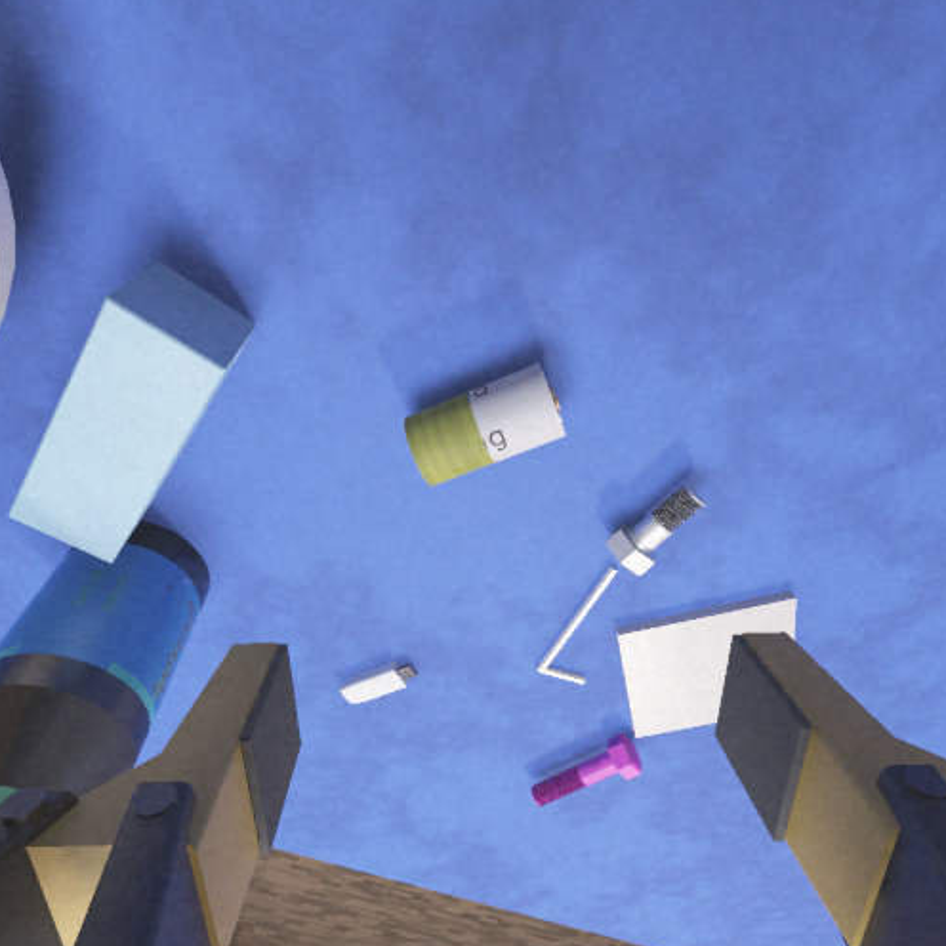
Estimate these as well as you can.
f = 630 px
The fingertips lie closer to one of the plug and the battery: the battery.
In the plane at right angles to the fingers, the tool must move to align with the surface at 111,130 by 104 mm left and 102 mm up.
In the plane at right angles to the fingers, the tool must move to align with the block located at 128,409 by 102 mm left and 29 mm up.
